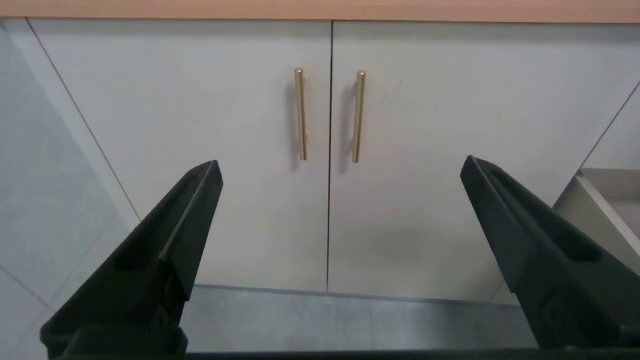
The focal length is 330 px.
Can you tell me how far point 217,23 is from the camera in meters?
0.385

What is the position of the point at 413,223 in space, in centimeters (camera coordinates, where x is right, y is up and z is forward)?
(18.0, -7.6, 60.8)

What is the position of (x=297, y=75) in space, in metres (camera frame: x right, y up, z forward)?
(-0.024, 0.132, 0.403)

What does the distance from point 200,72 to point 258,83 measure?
0.076 metres

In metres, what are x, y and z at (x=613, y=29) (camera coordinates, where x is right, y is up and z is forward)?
(0.334, 0.172, 0.363)

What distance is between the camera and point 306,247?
2.220 feet

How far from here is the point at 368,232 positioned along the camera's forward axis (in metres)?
0.632

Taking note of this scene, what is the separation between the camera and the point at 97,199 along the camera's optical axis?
614 millimetres

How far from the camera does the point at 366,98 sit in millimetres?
439

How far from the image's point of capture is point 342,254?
68.6 cm

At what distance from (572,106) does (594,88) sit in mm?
30

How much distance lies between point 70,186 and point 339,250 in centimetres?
50.2

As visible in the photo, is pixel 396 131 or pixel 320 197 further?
pixel 320 197

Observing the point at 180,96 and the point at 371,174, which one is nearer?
the point at 180,96

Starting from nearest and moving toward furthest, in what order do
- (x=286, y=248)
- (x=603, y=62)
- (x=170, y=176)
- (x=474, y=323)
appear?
(x=603, y=62) < (x=170, y=176) < (x=286, y=248) < (x=474, y=323)

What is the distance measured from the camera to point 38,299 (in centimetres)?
51.3

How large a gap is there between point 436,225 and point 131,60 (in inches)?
21.83

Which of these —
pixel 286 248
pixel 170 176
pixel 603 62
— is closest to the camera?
pixel 603 62

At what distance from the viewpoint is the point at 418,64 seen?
15.86 inches

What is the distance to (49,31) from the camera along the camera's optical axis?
0.408 metres

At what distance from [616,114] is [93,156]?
793 mm

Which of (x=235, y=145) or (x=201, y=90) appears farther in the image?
(x=235, y=145)

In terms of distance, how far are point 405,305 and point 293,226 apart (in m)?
0.468
